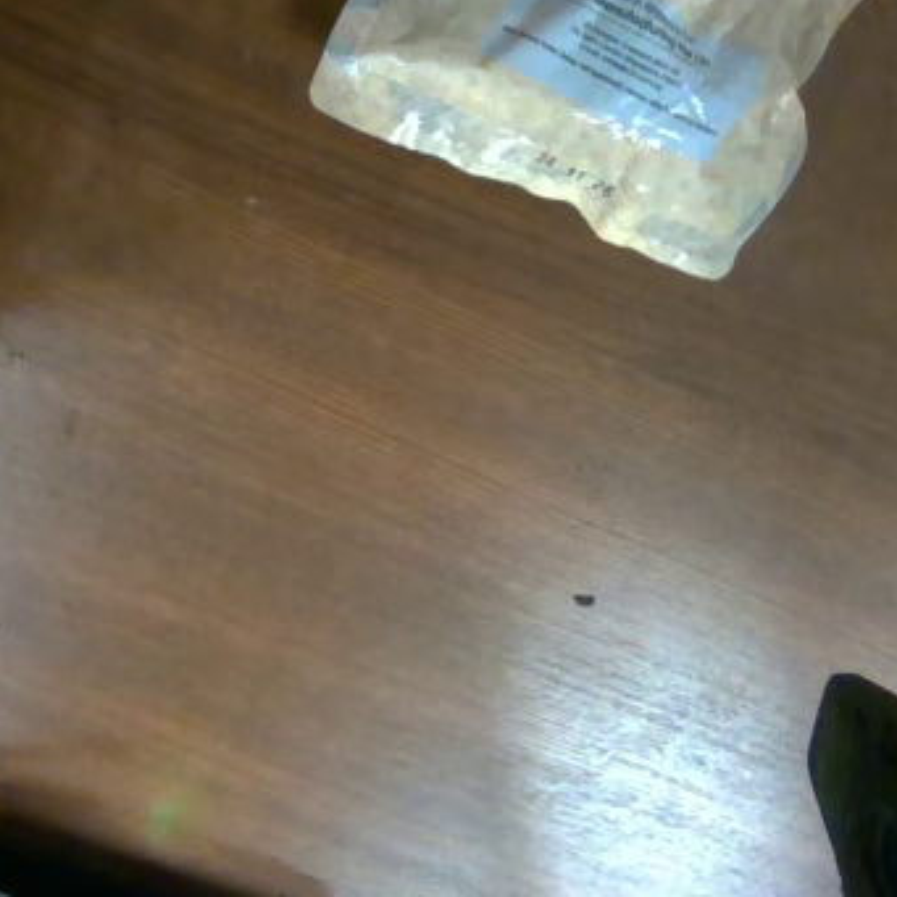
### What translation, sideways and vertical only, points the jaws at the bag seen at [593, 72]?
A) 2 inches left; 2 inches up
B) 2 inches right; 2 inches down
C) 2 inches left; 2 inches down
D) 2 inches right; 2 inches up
D

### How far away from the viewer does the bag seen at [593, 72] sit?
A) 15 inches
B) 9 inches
B

